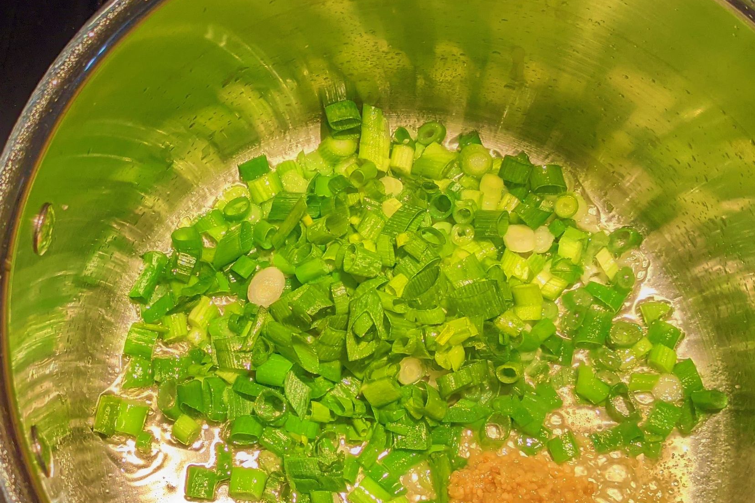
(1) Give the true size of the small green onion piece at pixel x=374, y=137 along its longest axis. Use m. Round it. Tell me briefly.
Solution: I'd guess 0.02 metres.
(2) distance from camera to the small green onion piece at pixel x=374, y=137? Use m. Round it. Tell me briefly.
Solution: That's 0.23 metres.
